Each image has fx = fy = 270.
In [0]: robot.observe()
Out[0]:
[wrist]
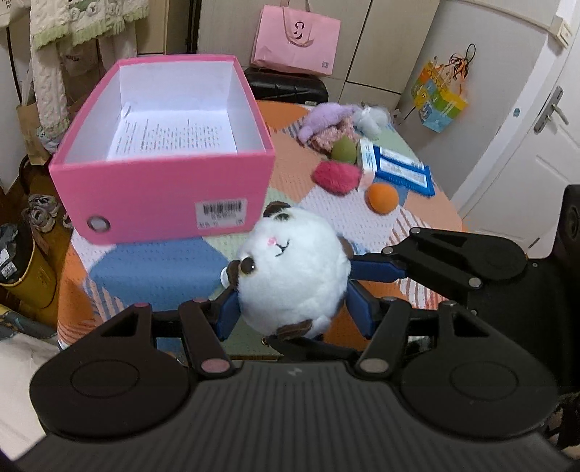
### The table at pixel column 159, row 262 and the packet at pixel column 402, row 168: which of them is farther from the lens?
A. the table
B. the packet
B

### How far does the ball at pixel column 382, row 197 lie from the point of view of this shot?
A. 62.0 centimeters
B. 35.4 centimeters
B

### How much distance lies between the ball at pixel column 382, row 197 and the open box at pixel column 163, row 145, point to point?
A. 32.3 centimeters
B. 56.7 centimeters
A

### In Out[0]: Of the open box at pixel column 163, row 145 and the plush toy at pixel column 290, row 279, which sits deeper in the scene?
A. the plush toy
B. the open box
B

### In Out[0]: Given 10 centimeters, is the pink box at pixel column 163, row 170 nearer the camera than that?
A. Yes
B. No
B

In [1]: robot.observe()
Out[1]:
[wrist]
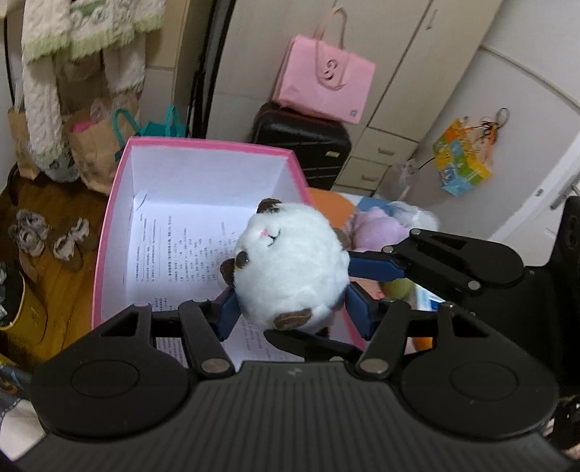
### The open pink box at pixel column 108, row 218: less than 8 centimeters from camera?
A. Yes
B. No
B

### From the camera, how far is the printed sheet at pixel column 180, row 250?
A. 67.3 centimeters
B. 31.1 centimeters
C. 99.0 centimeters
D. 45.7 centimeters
B

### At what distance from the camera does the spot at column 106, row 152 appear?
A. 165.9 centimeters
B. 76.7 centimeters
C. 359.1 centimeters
B

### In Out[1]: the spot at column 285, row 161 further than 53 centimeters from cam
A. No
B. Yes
A

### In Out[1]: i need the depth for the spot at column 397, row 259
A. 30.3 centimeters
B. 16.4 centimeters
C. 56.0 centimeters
B

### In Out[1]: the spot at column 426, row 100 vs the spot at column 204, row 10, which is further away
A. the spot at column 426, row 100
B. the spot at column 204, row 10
A

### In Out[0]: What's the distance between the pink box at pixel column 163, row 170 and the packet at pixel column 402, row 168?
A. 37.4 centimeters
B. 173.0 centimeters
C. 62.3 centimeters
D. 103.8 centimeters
A

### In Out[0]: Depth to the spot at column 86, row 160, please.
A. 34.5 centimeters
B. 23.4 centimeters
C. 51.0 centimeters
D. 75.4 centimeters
B

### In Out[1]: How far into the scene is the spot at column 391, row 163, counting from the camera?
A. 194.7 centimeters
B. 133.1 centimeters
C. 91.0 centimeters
B

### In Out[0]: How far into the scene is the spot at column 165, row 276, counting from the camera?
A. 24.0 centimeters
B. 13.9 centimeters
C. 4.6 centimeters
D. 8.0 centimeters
A

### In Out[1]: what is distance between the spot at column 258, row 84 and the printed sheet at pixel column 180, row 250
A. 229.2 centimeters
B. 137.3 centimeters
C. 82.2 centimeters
C

